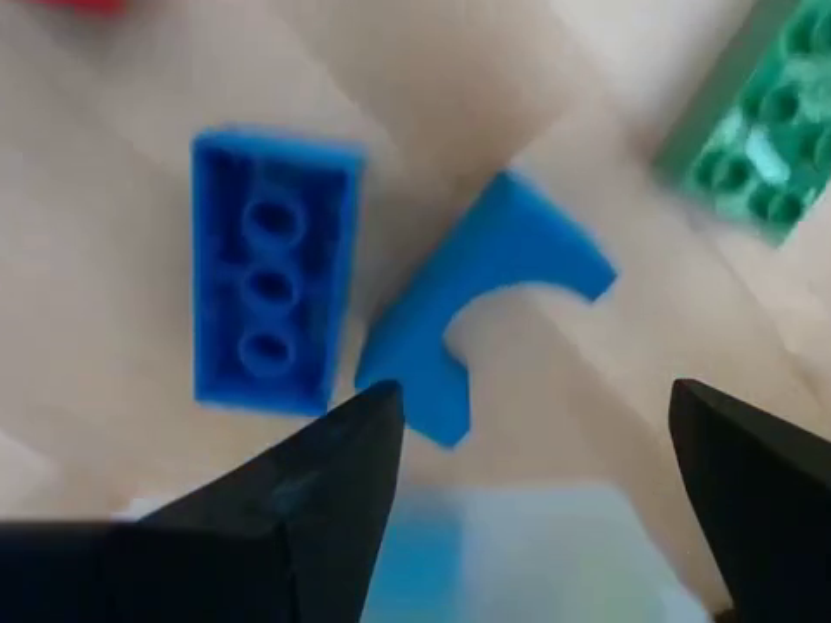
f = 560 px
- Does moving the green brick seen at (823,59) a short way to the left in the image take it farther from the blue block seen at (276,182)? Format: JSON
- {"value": "no"}
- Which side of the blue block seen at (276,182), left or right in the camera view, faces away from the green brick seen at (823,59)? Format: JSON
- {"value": "left"}
